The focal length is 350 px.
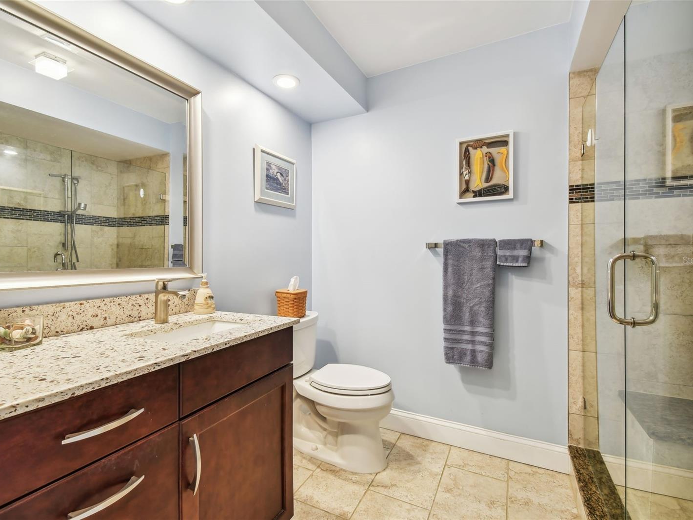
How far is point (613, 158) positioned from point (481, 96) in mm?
873

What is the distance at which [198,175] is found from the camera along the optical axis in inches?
64.1

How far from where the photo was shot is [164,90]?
151 cm

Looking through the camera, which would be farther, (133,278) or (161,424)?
(133,278)

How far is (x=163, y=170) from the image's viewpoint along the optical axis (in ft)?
4.97

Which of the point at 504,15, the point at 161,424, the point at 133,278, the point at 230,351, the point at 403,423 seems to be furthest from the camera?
the point at 403,423

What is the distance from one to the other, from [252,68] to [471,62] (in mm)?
1271

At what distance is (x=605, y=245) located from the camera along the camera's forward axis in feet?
5.07

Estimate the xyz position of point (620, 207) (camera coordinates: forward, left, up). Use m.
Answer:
(1.39, -1.06, 0.20)

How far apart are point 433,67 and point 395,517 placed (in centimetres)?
242

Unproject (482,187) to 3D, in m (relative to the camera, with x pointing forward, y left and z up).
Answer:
(2.03, -0.78, 0.42)

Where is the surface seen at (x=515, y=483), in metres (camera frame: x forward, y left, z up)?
(1.76, -0.83, -1.11)

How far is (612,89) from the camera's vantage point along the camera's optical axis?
1481 mm

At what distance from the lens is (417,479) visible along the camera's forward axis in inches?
69.7

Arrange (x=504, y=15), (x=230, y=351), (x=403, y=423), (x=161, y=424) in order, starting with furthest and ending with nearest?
(x=403, y=423) > (x=504, y=15) > (x=230, y=351) > (x=161, y=424)

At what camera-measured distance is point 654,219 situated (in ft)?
3.60

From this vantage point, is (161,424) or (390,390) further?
(390,390)

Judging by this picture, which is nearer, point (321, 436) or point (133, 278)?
point (133, 278)

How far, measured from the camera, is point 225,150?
1797 mm

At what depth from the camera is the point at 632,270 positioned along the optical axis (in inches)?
49.1

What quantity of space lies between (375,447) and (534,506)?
0.74 meters

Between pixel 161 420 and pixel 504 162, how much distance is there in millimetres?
1992

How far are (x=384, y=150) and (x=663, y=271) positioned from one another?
64.2 inches
